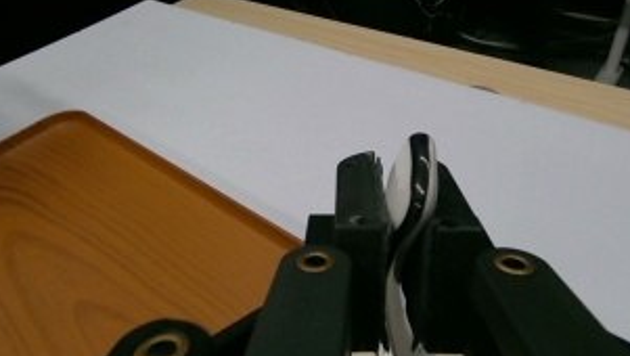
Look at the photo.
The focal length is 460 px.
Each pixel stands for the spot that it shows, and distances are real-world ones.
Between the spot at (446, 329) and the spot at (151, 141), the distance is 410 mm.
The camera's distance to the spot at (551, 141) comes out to 354 mm.
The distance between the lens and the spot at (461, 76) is 459 mm.
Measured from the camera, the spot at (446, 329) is 76 mm away.
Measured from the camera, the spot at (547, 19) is 1459 mm away.
